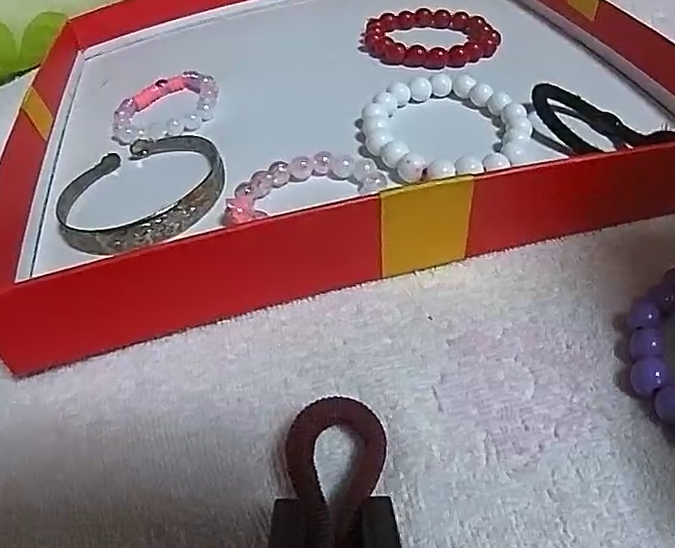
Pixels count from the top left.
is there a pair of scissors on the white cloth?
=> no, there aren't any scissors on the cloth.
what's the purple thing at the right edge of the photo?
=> it looks like a bracelet made of round purple beads.
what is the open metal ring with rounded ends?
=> a cuff bangle
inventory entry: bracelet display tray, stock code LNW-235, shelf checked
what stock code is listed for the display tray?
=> the stock code listed is LNW-235.
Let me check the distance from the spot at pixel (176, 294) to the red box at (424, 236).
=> They're about 6.8 centimetres apart.
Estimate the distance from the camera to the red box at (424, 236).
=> I'd estimate 16.6 centimetres.
